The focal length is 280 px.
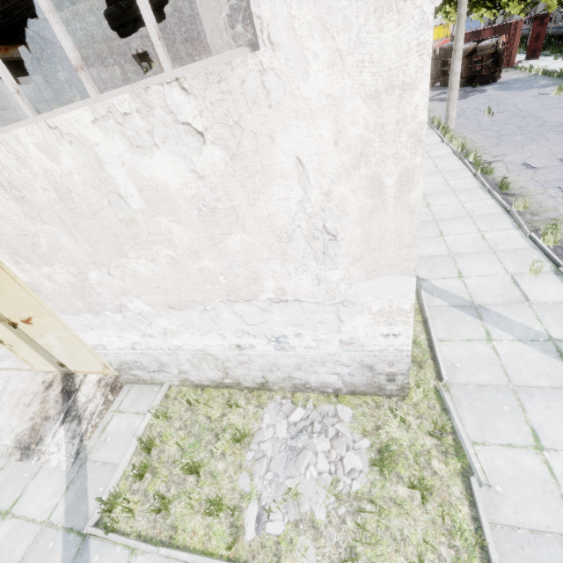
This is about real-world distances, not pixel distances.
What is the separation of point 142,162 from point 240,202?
116cm

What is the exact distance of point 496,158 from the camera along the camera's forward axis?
11.6 m

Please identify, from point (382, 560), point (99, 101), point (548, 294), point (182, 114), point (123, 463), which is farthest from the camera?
point (548, 294)

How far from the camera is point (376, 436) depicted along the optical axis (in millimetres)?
4789

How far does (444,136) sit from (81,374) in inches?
744

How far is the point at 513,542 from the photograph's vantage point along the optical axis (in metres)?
3.52

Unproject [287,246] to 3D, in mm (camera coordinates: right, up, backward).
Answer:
(71, 432, -3496)

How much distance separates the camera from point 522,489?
12.7ft

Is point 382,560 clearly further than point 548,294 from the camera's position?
No

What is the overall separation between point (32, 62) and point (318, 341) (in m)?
20.0

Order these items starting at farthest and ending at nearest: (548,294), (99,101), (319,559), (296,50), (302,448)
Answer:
(548,294) → (302,448) → (319,559) → (99,101) → (296,50)

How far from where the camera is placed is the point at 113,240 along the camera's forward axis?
396cm

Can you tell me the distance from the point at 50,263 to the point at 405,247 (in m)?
5.31

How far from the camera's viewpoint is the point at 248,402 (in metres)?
5.86

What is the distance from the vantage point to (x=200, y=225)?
353 cm

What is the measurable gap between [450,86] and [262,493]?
63.0 feet

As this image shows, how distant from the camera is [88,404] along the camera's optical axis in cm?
650

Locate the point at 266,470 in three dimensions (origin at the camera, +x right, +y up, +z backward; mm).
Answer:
(-262, -3210, -4789)

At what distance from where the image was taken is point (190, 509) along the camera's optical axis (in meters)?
4.48

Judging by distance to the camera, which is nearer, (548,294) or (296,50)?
(296,50)

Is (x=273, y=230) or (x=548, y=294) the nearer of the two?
(x=273, y=230)

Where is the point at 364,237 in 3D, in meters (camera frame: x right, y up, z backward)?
(0.95, 0.50, -3.22)

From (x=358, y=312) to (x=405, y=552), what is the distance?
315 cm
